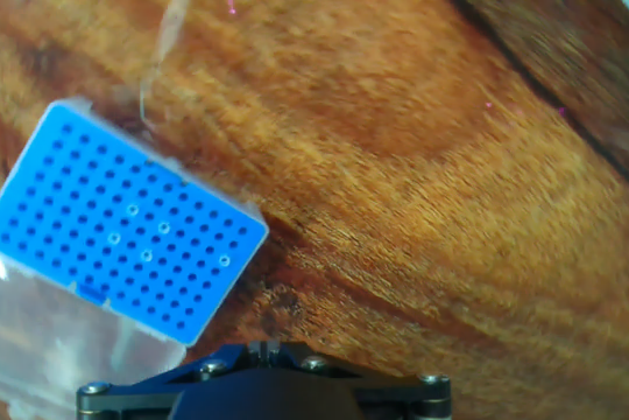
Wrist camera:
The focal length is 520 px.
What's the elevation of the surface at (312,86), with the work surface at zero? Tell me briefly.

Its height is 0 centimetres.

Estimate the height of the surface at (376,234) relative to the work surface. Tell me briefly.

It's 0 centimetres up.

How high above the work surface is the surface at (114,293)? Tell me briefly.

It's 3 centimetres up.

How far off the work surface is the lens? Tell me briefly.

The camera is at 29 centimetres.

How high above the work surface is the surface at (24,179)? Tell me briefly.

It's 3 centimetres up.

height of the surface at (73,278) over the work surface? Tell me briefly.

Its height is 3 centimetres.

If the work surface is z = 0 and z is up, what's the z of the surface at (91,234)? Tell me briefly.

Its height is 3 centimetres.

